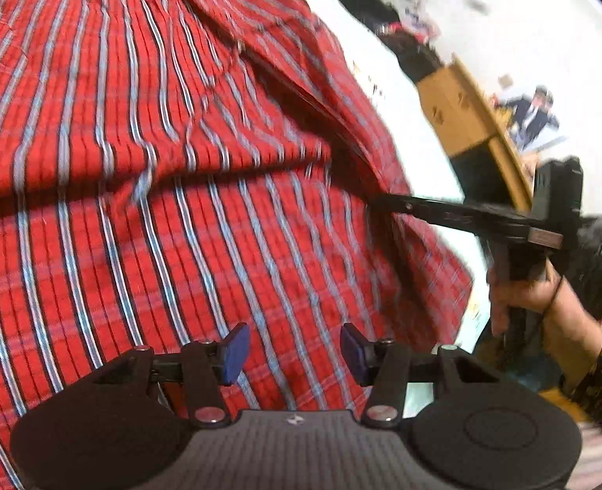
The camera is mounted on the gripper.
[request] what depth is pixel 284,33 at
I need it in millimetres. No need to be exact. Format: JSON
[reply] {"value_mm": 333}
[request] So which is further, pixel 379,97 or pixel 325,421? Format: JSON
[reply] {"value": "pixel 379,97"}
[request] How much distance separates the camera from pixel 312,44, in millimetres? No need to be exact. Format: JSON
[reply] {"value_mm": 339}
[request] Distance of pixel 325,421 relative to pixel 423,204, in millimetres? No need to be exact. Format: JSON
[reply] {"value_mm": 198}
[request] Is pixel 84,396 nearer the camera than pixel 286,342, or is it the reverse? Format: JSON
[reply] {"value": "pixel 84,396"}
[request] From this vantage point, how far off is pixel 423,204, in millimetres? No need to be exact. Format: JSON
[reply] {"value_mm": 217}
